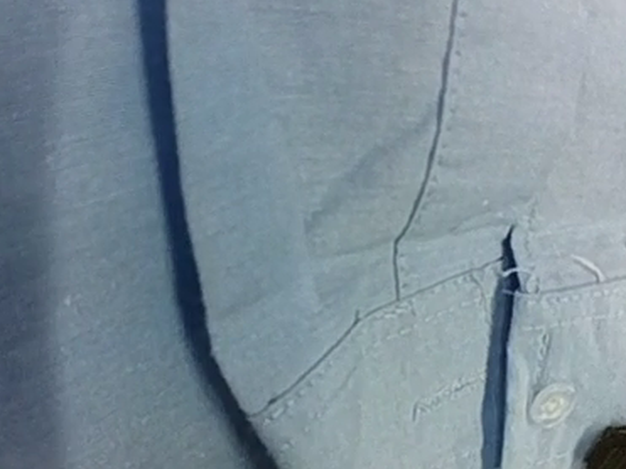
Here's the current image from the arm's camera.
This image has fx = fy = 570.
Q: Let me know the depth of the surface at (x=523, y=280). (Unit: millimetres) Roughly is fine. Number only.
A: 114
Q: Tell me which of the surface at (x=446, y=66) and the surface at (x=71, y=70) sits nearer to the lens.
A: surface at (x=71, y=70)
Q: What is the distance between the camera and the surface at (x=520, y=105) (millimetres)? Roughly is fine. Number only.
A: 93
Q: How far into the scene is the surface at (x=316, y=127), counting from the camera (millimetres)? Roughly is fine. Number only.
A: 81
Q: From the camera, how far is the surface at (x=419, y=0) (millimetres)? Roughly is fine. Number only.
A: 79
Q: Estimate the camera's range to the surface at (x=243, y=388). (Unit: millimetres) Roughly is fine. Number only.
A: 80
